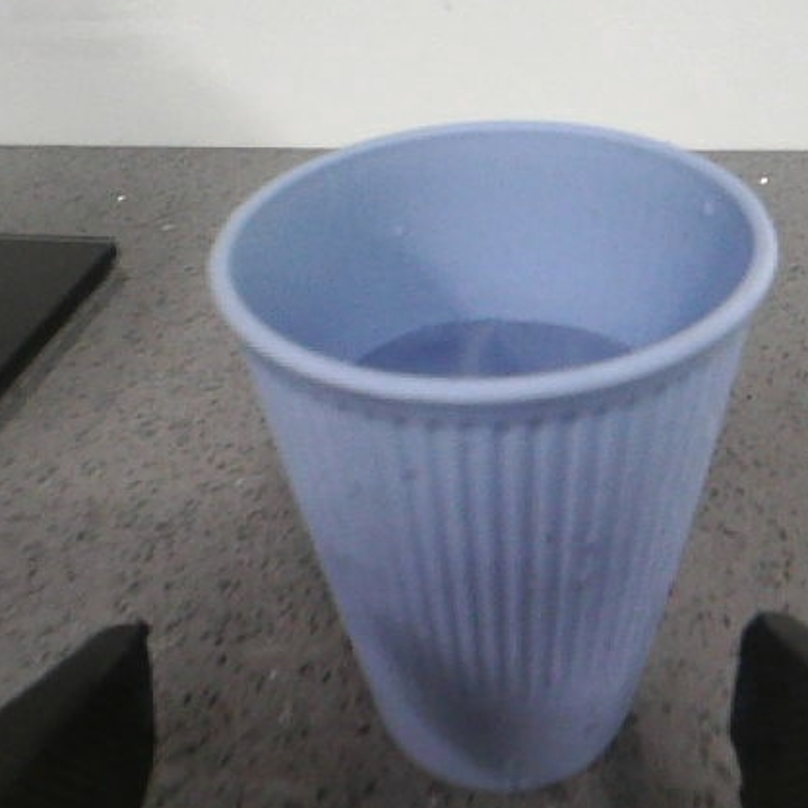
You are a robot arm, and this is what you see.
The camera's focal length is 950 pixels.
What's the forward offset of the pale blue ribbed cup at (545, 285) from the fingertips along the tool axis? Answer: 8.6 centimeters
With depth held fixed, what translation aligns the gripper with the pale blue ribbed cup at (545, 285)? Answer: Right: 1.8 centimeters / up: 3.2 centimeters
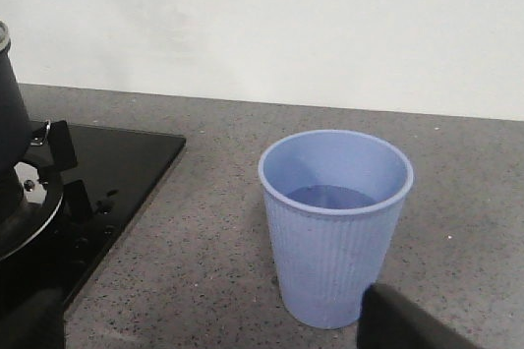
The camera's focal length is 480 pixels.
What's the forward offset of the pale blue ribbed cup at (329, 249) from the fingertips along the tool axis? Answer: 12.7 centimeters
